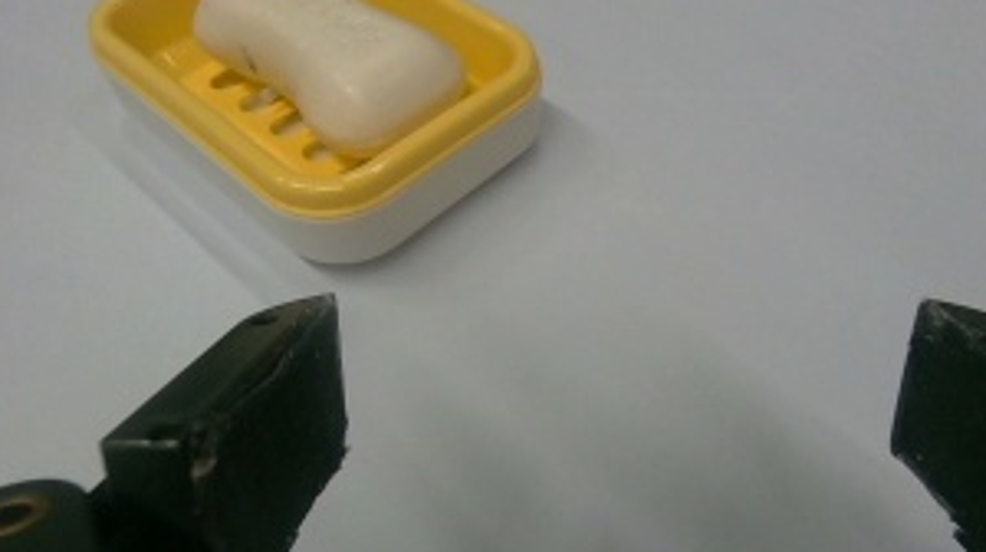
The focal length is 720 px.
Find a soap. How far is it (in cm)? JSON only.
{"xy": [330, 50], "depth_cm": 20.3}
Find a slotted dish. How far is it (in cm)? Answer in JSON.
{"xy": [350, 215], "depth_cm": 18.2}
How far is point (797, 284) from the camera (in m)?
0.209
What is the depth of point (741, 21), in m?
0.287
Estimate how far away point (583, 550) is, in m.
0.163
